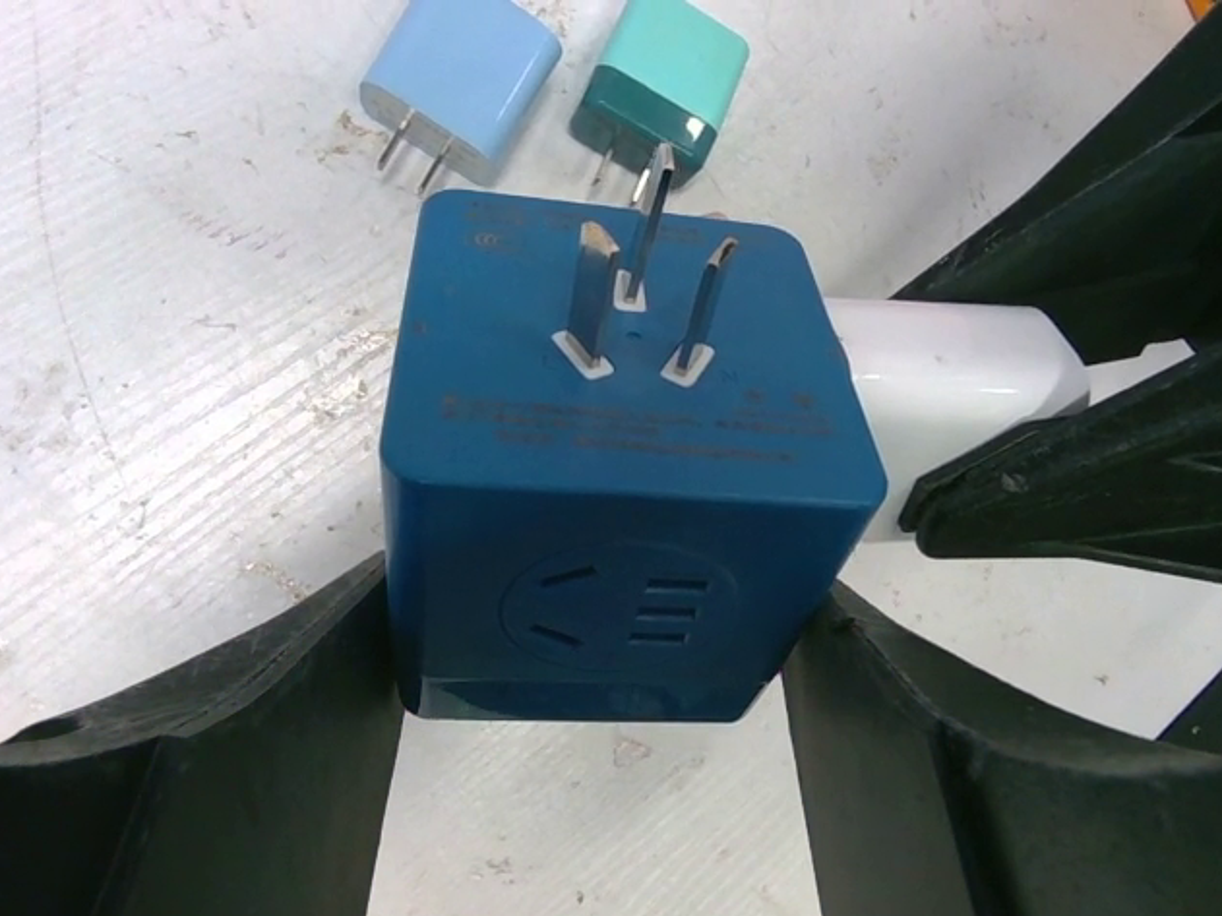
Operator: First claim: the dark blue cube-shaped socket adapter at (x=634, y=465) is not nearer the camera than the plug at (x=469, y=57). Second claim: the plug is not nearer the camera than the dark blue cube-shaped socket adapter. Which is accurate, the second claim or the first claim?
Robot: the second claim
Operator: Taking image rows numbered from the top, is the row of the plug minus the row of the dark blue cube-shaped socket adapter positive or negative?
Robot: negative
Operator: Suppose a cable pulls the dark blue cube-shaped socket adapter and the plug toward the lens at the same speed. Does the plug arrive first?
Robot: no
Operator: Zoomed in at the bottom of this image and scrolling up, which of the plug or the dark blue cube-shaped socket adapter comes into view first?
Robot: the dark blue cube-shaped socket adapter
